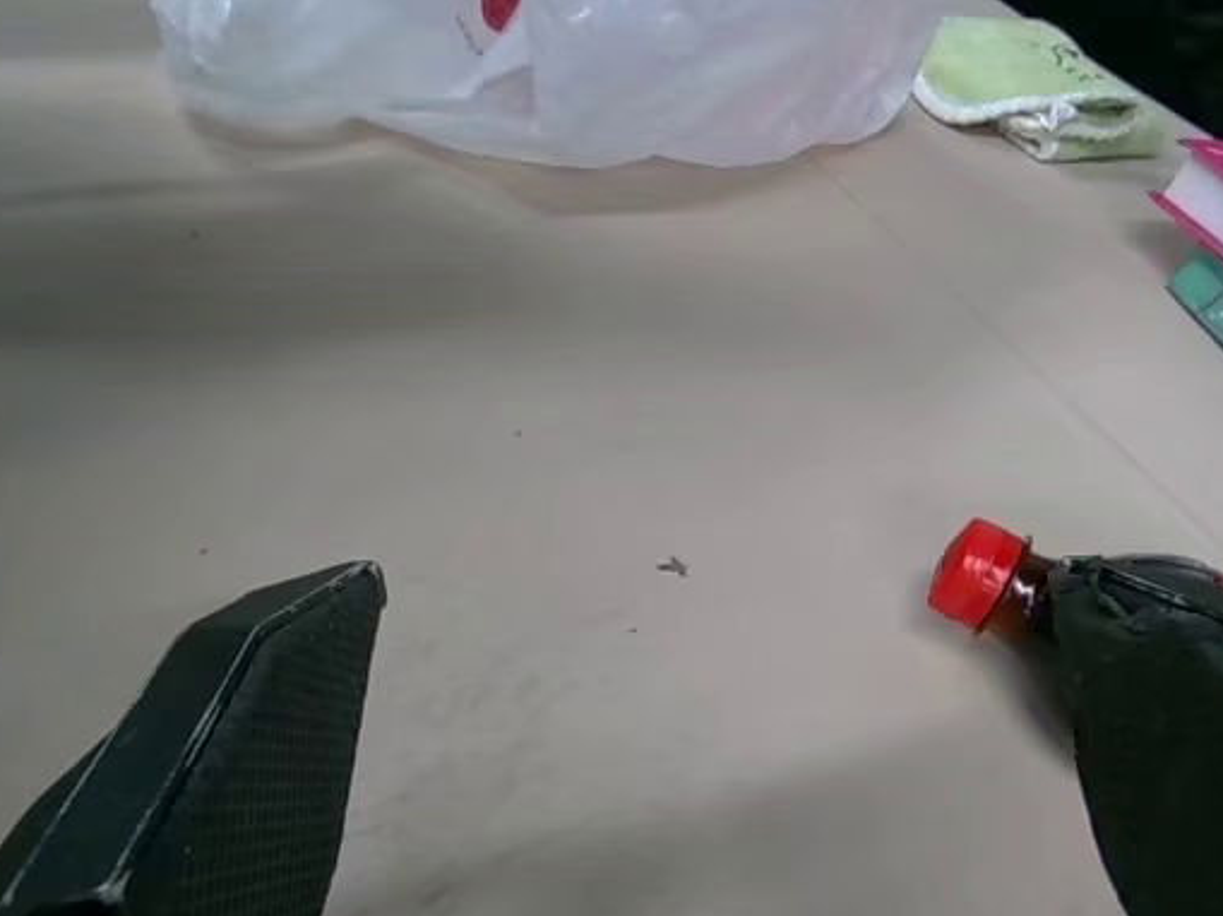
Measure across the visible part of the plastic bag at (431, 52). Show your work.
Real size ≈ 35.4 cm
Edges: (166, 52), (923, 52)
Apparent size = 923 - 166 = 757 px
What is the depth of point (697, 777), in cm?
21.8
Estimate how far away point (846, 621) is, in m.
0.261
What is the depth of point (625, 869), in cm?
19.8
